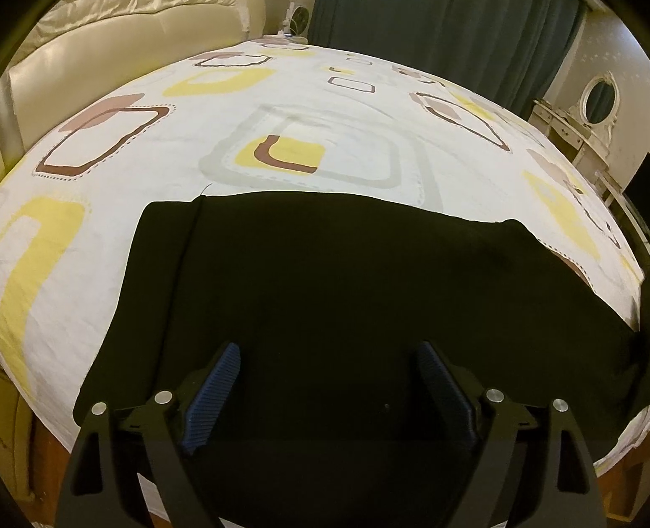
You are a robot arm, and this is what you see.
**What's the camera depth reading for point (176, 191)?**
18.7 centimetres.

**Looking at this photo, what's the depth of point (464, 167)?**
29.8 centimetres.

**What depth would a depth sensor at the camera report for the bed @ (328, 121)? Not visible? Then just say 'missing'.**
30.8 centimetres.

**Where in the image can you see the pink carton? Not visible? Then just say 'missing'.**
missing

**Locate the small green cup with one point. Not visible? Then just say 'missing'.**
missing

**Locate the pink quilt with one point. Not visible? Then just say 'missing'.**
missing

